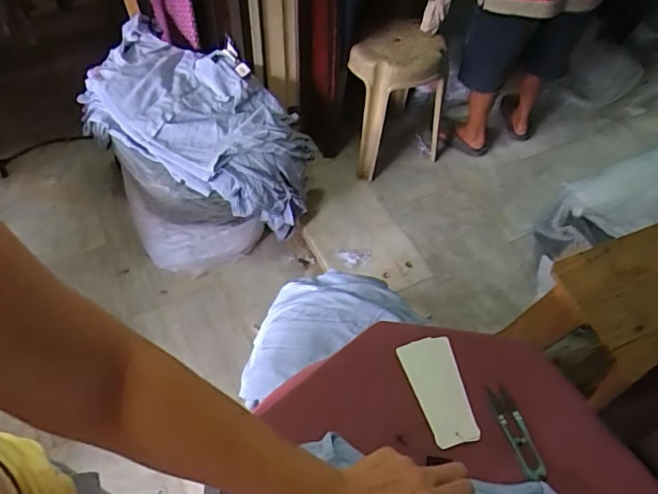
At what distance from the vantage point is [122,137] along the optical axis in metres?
1.432

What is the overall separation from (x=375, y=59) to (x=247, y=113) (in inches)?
16.44

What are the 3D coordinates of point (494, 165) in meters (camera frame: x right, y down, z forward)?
(0.618, -0.302, 1.908)

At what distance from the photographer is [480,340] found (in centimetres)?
58.8

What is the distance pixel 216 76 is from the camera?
1480 millimetres

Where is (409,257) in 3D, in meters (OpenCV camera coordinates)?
(0.263, 0.033, 1.679)

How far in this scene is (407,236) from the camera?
5.605ft

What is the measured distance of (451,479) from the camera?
0.457 metres

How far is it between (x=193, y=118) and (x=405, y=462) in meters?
1.200

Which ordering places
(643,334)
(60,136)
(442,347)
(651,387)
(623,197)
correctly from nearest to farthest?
(442,347) < (651,387) < (643,334) < (623,197) < (60,136)

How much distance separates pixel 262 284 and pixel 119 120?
63.0cm

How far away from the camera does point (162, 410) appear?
1.176 ft

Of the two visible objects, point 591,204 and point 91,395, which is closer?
point 91,395

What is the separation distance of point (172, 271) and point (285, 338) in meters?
0.837

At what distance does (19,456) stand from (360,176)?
1513 mm

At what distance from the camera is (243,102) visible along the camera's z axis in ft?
4.864

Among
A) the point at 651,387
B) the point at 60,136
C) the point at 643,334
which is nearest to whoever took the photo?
the point at 651,387

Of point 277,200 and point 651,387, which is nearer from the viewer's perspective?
point 651,387

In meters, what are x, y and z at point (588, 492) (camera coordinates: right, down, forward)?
(0.246, 0.233, 0.487)

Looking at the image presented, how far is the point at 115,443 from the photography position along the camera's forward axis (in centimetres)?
36.7

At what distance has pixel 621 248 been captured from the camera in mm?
1058

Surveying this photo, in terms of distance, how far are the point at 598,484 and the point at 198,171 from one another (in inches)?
44.65

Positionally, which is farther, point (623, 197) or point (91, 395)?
point (623, 197)
